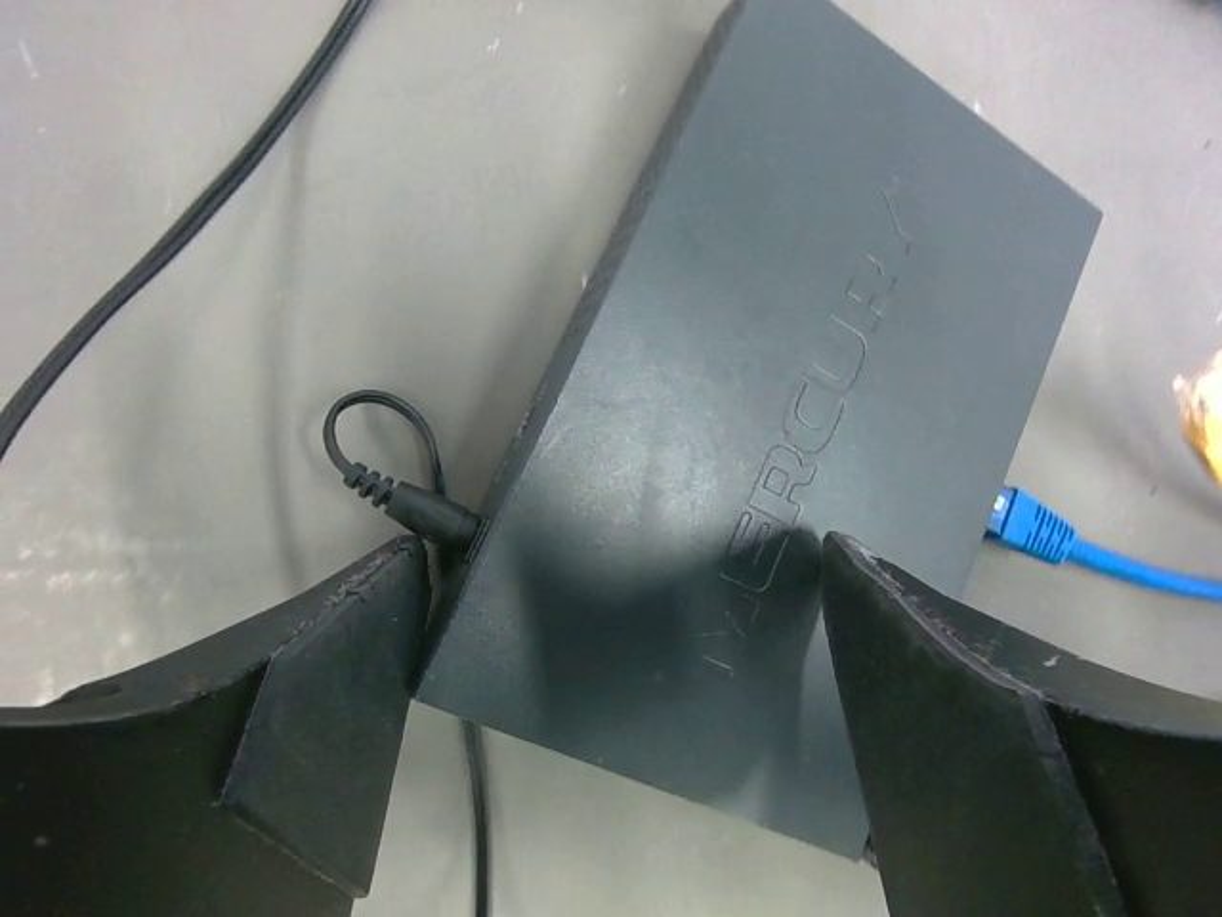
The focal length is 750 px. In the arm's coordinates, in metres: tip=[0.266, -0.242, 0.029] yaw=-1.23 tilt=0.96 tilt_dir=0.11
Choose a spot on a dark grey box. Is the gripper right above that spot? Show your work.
Dark grey box: at (808, 344)
Where the gripper would land: (625, 555)
Gap right in the picture ≈ 0.036 m
Gap up in the picture ≈ 0.042 m
Picture right, in the arm's axes = (cos(yaw), sin(yaw)) = (cos(-1.23), sin(-1.23)) = (0.334, -0.942)
Picture up, in the arm's axes = (-sin(yaw), cos(yaw)) = (0.942, 0.334)
Move = gap right × picture right + gap up × picture up = 0.036 × (0.334, -0.942) + 0.042 × (0.942, 0.334) = (0.052, -0.020) m
Target = tip + move = (0.266, -0.242) + (0.052, -0.020) = (0.318, -0.262) m
Length of the move = √(0.052² + (-0.020)²) = 0.056 m
Lined up (within 0.02 m)? 0.056 ≥ 0.02, so no
